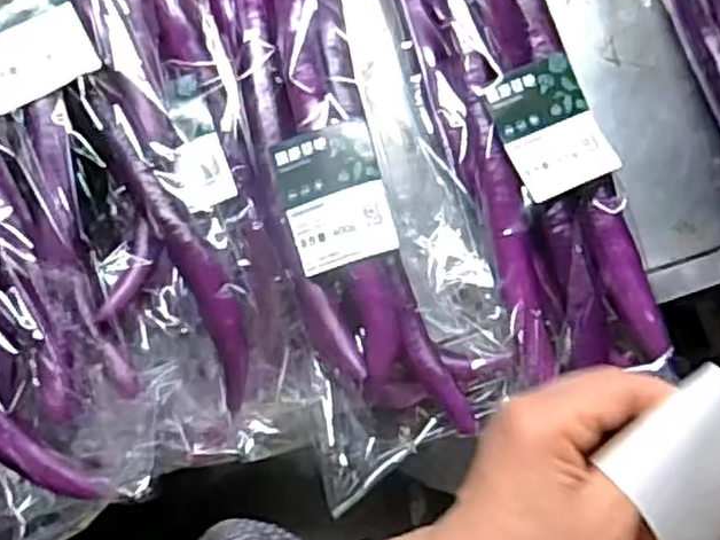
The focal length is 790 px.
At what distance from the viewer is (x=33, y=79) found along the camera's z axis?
0.421 metres

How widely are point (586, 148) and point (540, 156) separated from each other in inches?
1.20

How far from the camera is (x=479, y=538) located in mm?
300

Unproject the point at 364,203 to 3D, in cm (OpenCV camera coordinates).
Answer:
(0.2, -3.8, 45.1)

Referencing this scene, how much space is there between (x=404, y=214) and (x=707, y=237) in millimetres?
210

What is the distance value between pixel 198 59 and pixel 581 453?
1.062ft

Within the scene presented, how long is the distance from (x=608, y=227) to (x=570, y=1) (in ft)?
0.585

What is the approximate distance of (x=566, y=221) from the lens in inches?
18.71

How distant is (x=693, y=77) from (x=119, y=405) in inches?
17.04

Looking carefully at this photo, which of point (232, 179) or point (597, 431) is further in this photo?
point (232, 179)

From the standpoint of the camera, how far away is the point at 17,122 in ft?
1.319

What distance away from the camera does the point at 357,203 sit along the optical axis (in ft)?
1.481

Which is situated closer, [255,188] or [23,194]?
[23,194]

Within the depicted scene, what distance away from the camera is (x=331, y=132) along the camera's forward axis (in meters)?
0.457

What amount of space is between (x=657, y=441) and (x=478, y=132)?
23.2 centimetres

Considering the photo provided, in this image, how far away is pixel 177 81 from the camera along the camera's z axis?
0.471 m

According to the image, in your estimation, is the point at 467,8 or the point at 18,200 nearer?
the point at 18,200

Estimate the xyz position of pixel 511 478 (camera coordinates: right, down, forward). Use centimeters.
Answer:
(5.8, 7.9, 30.4)

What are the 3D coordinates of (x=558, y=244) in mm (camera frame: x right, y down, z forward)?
(119, -15, 475)

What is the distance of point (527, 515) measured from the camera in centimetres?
29.6

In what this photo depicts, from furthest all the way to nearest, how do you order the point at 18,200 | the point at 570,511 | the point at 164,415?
the point at 164,415 → the point at 18,200 → the point at 570,511

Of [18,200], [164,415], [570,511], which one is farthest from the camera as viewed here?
[164,415]

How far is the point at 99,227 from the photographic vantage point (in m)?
0.453
